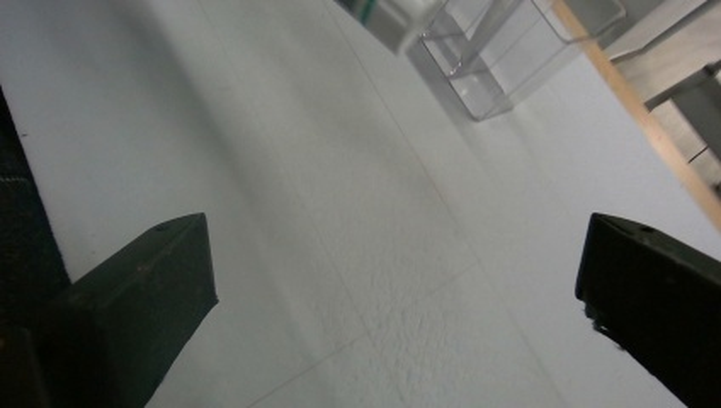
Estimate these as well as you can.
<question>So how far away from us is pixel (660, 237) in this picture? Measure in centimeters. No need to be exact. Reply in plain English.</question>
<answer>In camera coordinates, pixel (660, 237) has a depth of 8 centimeters.</answer>
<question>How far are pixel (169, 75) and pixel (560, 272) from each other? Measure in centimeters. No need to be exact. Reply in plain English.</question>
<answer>The distance of pixel (169, 75) from pixel (560, 272) is about 29 centimeters.</answer>
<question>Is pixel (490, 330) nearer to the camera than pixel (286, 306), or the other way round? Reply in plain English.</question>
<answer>Looking at pixel (286, 306) and pixel (490, 330), what sits nearer the lens is pixel (286, 306).</answer>
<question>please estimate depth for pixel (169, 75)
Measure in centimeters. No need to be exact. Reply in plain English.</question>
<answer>The camera is separated from pixel (169, 75) by 20 centimeters.</answer>
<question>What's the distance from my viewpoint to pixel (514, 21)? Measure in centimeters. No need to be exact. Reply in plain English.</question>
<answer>The distance from the camera to pixel (514, 21) is 24 centimeters.</answer>
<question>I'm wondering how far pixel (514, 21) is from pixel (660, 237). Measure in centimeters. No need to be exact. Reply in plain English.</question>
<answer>The direct distance between pixel (660, 237) and pixel (514, 21) works out to 21 centimeters.</answer>
